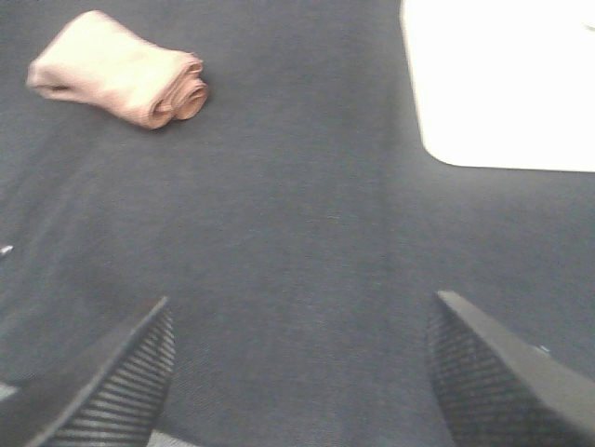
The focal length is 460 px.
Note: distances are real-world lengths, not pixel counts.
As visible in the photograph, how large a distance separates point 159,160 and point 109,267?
125mm

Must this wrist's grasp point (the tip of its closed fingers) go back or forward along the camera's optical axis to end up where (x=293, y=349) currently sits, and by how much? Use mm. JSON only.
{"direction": "forward", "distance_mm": 233}

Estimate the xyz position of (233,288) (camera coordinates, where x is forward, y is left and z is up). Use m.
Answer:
(0.385, 0.053, -0.067)

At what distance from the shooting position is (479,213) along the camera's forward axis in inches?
17.03

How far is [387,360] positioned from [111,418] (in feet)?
0.95

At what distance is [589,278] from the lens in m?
0.39

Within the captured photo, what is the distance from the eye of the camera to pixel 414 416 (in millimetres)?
325

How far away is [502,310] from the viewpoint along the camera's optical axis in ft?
1.22

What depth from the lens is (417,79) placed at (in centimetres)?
53.4

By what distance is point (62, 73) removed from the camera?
488 millimetres

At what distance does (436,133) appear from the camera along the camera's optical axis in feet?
1.58

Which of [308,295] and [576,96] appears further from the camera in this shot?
[576,96]

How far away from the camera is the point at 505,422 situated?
8.6cm

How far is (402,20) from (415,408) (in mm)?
500

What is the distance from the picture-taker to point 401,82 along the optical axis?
55.2cm

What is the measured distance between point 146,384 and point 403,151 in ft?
1.36

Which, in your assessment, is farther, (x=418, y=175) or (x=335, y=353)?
(x=418, y=175)

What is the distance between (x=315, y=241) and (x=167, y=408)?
0.17 metres

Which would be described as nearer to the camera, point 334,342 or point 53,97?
point 334,342

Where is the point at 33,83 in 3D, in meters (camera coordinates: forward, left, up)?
(0.512, 0.287, 0.135)

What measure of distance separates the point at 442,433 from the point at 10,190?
0.42 metres

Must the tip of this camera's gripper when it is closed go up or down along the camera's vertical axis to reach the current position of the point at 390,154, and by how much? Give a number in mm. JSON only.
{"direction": "up", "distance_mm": 86}

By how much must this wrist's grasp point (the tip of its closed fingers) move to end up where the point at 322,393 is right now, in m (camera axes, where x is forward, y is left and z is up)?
(0.214, -0.017, -0.102)

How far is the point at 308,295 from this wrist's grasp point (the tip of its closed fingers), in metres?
0.26

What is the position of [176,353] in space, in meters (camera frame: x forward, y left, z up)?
(0.352, 0.091, -0.110)
